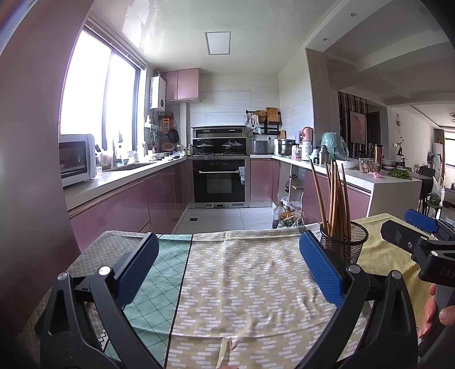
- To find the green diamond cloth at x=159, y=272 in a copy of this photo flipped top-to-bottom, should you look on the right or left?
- Left
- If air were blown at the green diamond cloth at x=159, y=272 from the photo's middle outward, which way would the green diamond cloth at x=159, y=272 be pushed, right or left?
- Left
